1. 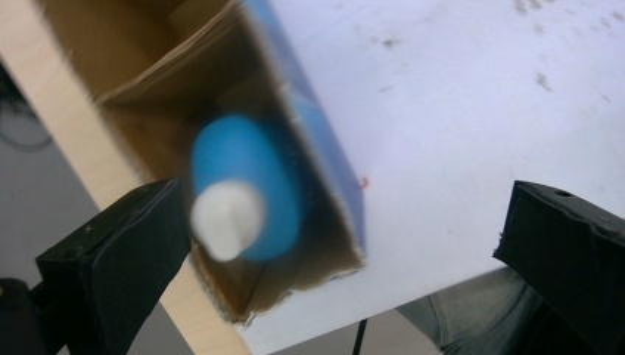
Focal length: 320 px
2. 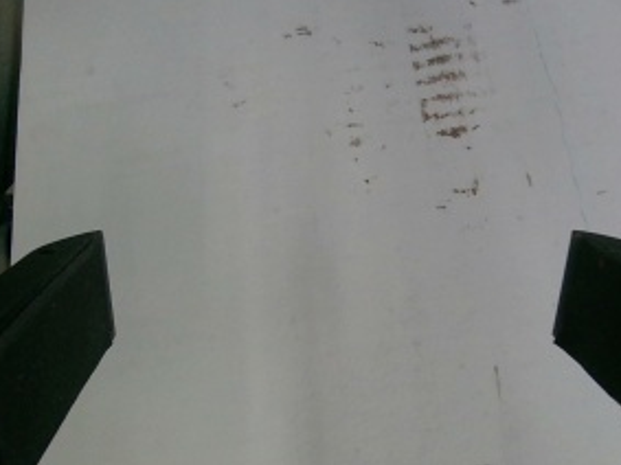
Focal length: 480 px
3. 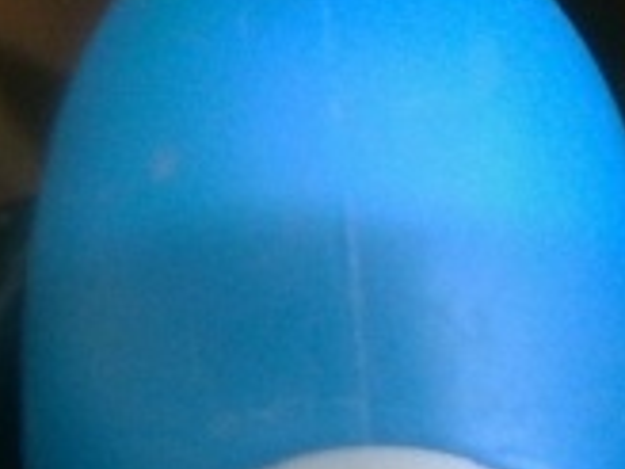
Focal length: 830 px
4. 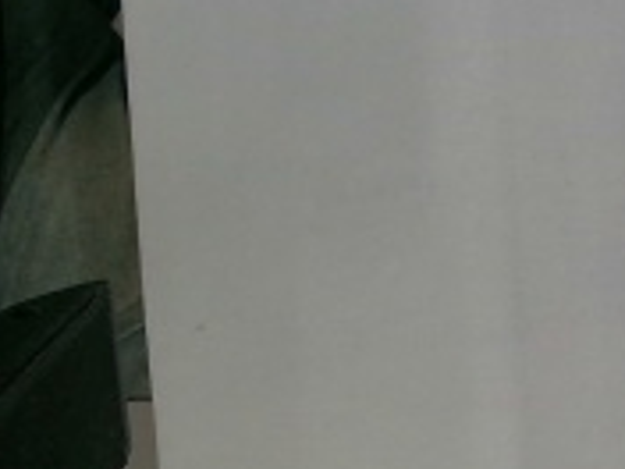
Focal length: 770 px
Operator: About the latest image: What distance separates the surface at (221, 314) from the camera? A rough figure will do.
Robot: That's 26 centimeters.
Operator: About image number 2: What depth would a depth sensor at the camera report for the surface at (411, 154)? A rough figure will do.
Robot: I'd say 26 centimeters.
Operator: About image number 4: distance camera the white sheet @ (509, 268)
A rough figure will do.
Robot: Its depth is about 23 centimeters.
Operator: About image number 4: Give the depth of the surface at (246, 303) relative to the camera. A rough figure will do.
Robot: The depth is 25 centimeters.
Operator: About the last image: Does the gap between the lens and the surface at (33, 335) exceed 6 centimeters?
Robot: yes
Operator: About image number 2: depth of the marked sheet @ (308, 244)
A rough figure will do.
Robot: 25 centimeters or so.
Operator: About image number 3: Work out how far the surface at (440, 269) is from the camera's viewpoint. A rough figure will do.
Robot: About 7 centimeters from the camera.
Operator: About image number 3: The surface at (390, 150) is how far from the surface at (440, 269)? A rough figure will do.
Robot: ~1 centimeter
